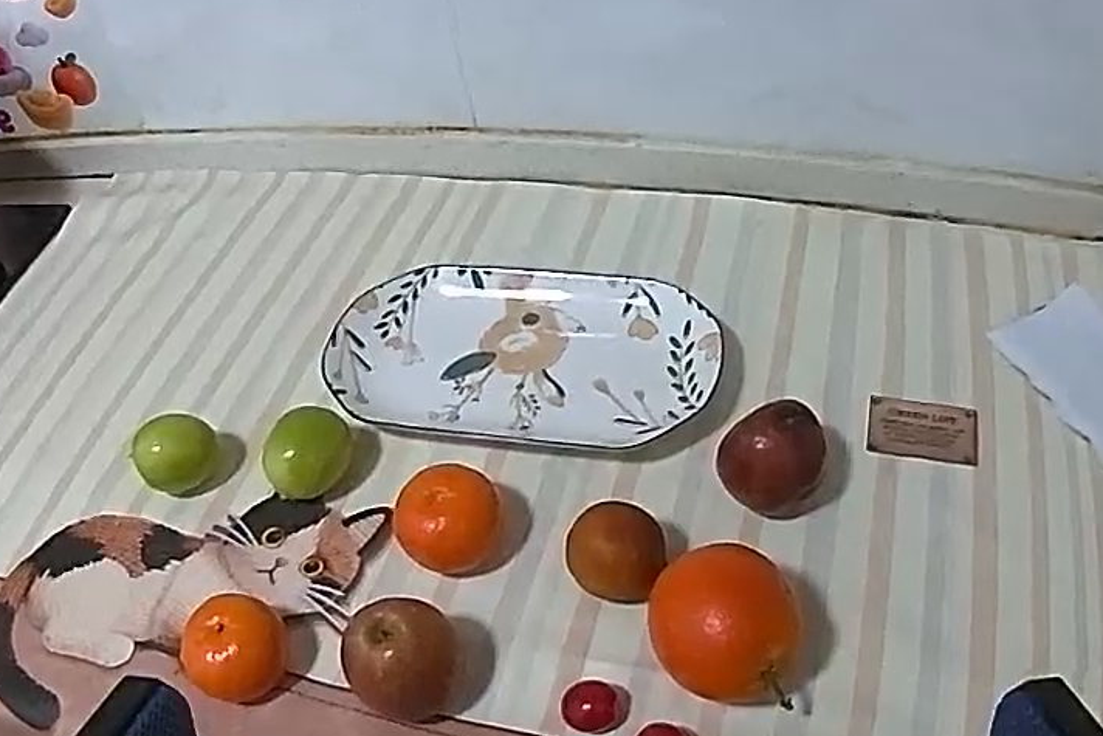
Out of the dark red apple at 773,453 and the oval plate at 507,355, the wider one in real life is the oval plate.
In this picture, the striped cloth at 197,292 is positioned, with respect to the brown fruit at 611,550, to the left.
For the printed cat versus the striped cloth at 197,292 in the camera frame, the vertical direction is down.
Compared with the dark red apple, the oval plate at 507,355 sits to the left in the photo.
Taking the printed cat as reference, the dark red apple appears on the right side in the photo.
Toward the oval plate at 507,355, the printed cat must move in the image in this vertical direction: up.
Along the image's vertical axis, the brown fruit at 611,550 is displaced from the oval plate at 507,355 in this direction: down.
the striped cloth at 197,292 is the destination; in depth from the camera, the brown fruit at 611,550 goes farther
